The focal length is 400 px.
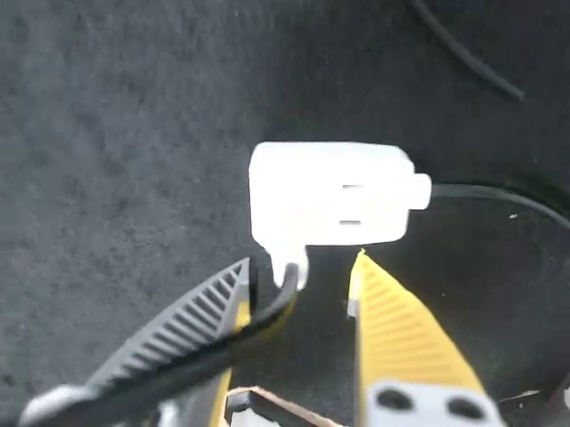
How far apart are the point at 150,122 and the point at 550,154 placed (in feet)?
0.452

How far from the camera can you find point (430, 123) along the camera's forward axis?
136 millimetres

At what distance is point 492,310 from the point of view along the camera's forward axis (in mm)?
172

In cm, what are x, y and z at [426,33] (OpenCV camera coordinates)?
(4.5, -5.3, 12.3)

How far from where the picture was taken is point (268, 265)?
6.47 inches

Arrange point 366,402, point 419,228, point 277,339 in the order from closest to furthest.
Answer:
1. point 366,402
2. point 419,228
3. point 277,339

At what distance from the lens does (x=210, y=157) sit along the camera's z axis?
0.142 m

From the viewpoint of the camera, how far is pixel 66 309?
17.4 centimetres

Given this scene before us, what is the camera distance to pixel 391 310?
10.2 centimetres

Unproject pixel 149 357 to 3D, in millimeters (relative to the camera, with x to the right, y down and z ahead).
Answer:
(-27, 32, 87)

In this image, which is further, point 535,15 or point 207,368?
point 535,15

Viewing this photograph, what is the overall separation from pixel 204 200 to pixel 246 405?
108 mm

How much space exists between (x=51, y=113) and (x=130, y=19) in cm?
4.2

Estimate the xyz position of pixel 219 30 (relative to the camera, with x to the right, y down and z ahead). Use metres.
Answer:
(-0.017, -0.054, 0.123)

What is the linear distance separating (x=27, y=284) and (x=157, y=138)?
0.088m

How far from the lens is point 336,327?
17.9 cm

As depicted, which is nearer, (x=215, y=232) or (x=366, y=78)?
(x=366, y=78)

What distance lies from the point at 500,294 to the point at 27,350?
20.9 centimetres

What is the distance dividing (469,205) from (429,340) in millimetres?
77

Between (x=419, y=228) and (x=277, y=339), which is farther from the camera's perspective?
(x=277, y=339)

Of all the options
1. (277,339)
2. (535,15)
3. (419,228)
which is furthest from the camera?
(277,339)

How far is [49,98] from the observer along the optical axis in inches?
5.24

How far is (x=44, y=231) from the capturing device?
0.514ft
